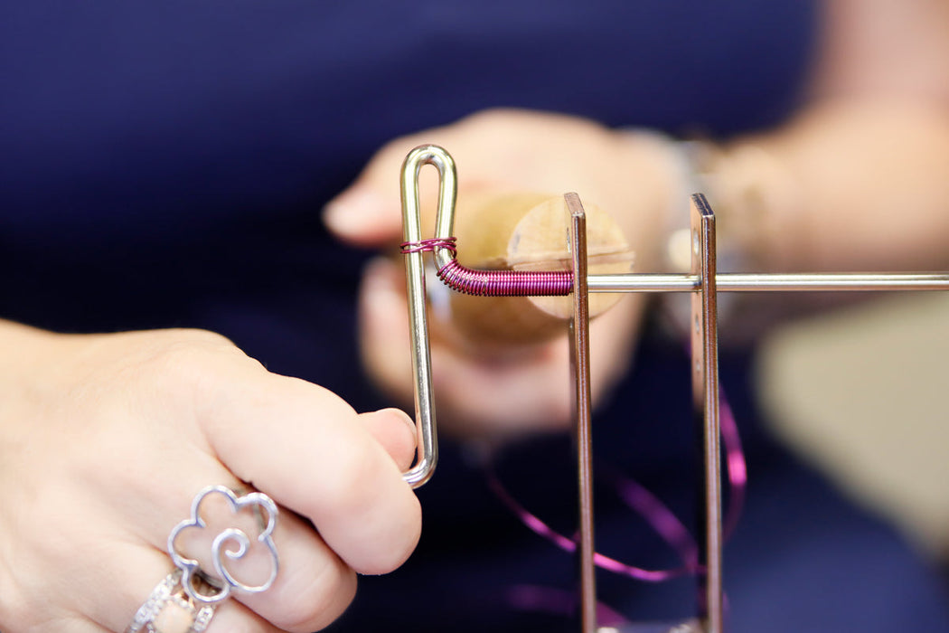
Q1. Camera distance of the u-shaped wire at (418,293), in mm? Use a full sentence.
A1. In this image, the depth of the u-shaped wire at (418,293) is roughly 222 mm.

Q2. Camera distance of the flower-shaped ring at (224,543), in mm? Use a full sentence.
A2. In this image, the depth of the flower-shaped ring at (224,543) is roughly 209 mm.

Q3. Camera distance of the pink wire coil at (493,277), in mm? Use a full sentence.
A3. In this image, the depth of the pink wire coil at (493,277) is roughly 220 mm.

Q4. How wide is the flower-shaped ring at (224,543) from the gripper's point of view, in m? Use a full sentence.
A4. The flower-shaped ring at (224,543) is roughly 0.023 m across.

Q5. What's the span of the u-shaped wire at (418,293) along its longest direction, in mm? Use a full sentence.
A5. The length of the u-shaped wire at (418,293) is about 66 mm.

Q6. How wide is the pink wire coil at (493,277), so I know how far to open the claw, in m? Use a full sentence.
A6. In reality, the pink wire coil at (493,277) is 0.005 m wide.

